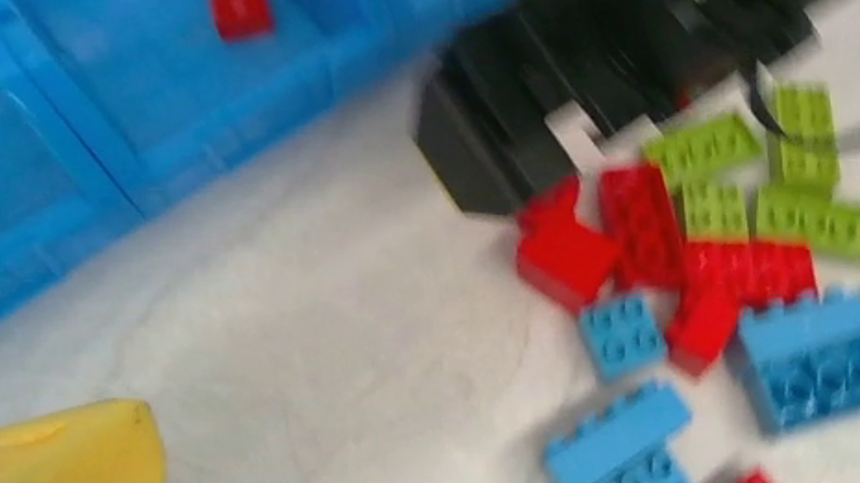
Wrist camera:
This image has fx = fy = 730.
Query: Reading across the image the way English is read, which one comes earlier, the light blue brick at 637,421 or the lime green lego at 838,230?
[A] the lime green lego
[B] the light blue brick
Result: B
Query: Suppose the lime green lego at 838,230 is pushed on its right side, camera view. Does it slide toward the light blue brick at 637,421?
[A] no
[B] yes
Result: B
